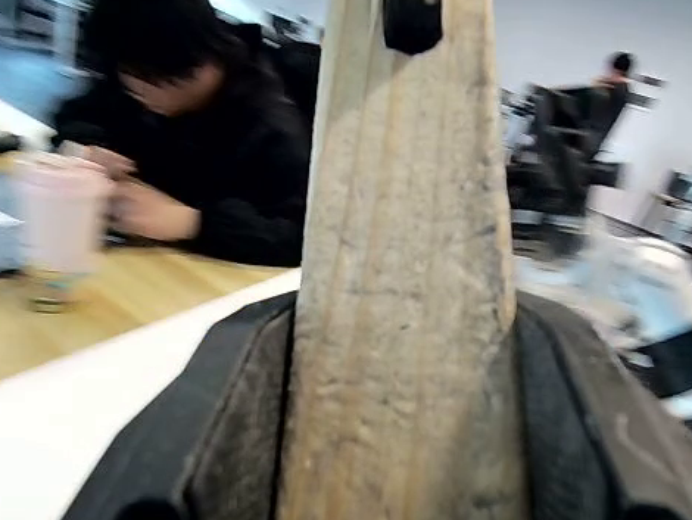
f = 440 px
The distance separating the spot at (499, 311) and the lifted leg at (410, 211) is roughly 2.5 cm.
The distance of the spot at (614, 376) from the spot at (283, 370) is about 5.2 cm.
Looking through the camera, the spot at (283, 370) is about 7.9 cm away.
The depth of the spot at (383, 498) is 7.2 cm.
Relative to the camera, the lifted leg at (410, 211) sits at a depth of 8.3 cm.
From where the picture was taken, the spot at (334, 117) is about 9.2 cm away.
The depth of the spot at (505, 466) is 7.1 cm.
